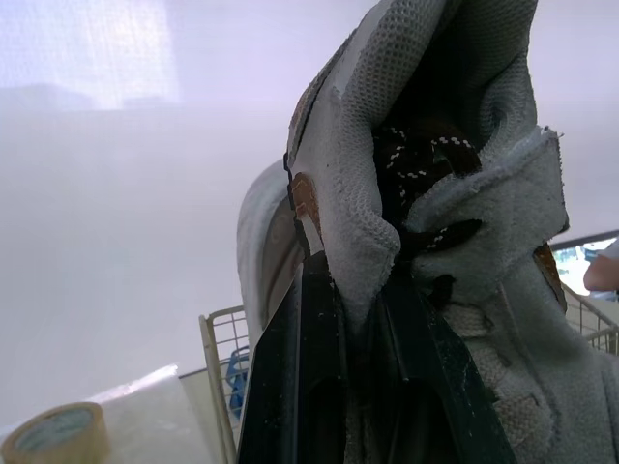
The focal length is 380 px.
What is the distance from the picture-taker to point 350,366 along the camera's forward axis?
72 mm

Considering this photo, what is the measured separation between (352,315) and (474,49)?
5.8cm

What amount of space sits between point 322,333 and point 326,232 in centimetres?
1.9

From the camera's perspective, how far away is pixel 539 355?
84 millimetres

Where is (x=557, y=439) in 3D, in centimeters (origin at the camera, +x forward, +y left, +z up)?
(7.8, -5.1, -4.3)

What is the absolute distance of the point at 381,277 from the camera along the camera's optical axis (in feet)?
0.235

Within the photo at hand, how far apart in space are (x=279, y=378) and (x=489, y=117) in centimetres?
6.7

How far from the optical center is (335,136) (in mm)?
71

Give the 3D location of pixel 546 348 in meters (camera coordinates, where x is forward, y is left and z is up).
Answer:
(0.083, -0.052, -0.026)

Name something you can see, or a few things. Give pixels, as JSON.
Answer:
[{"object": "tape roll", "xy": [53, 434]}]

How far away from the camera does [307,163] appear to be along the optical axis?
0.086 meters

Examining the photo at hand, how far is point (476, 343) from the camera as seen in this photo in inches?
3.19

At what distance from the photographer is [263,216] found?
0.177 m

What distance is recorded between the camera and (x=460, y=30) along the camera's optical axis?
7.3cm
